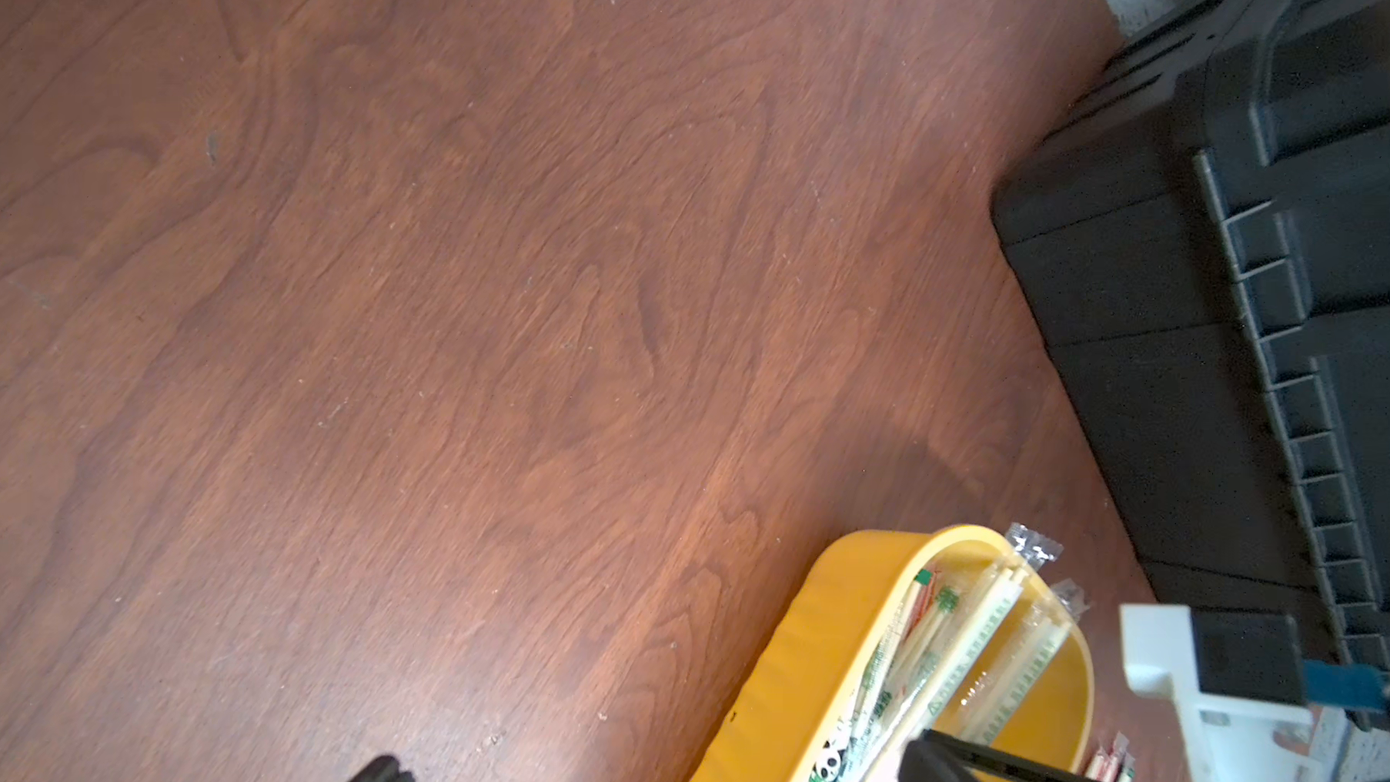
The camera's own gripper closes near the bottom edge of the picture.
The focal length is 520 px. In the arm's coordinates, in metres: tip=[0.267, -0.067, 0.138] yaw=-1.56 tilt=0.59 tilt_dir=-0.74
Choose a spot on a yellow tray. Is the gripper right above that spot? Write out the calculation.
Yellow tray: at (747, 781)
Spot straight below the gripper: (537, 583)
Offset right in the image: about 0.074 m
Offset up in the image: about -0.074 m
Image right, in the arm's axes = (cos(yaw), sin(yaw)) = (cos(-1.56), sin(-1.56)) = (0.011, -1.000)
Image up, in the arm's axes = (-sin(yaw), cos(yaw)) = (1.000, 0.011)
Move = offset right * image right + offset up * image up = 0.074 * (0.011, -1.000) + (-0.074) * (1.000, 0.011) = (-0.073, -0.075) m
New position = tip + move = (0.267, -0.067) + (-0.073, -0.075) = (0.194, -0.142) m
Length of the move = sqrt((-0.073)^2 + (-0.075)^2) = 0.105 m
Lined up (within 0.02 m)? 0.105 >= 0.02, so no
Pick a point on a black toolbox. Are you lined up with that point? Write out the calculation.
Black toolbox: at (1204, 217)
Spot straight below the gripper: (537, 583)
Offset right in the image: about 0.271 m
Offset up in the image: about 0.144 m
Image right, in the arm's axes = (cos(yaw), sin(yaw)) = (cos(-1.56), sin(-1.56)) = (0.011, -1.000)
Image up, in the arm's axes = (-sin(yaw), cos(yaw)) = (1.000, 0.011)
Move = offset right * image right + offset up * image up = 0.271 * (0.011, -1.000) + 0.144 * (1.000, 0.011) = (0.147, -0.269) m
New position = tip + move = (0.267, -0.067) + (0.147, -0.269) = (0.414, -0.336) m
Length of the move = sqrt(0.147^2 + (-0.269)^2) = 0.307 m
Lined up (within 0.02 m)? 0.307 >= 0.02, so no
